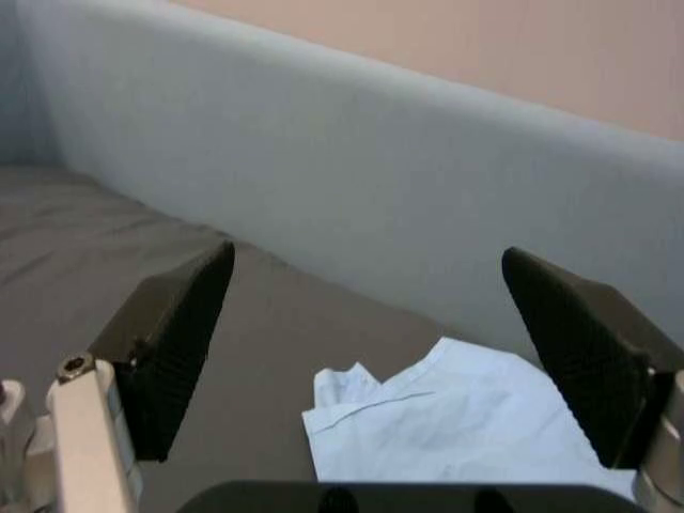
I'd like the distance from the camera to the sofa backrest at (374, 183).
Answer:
approx. 0.720m
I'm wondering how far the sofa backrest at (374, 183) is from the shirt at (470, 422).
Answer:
approx. 0.390m
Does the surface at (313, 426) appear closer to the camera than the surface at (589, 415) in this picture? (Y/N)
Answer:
N
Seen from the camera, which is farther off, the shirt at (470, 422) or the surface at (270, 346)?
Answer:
the surface at (270, 346)
